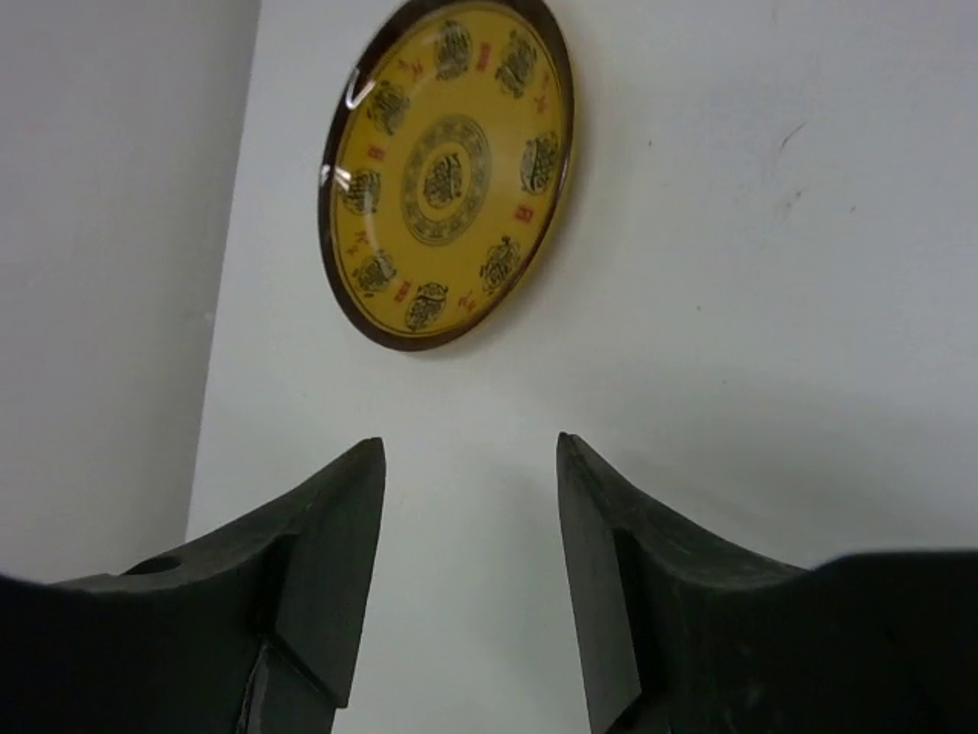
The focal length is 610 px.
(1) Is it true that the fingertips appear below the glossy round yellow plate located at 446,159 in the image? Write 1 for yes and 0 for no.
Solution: 1
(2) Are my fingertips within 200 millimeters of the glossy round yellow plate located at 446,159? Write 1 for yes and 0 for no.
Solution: 1
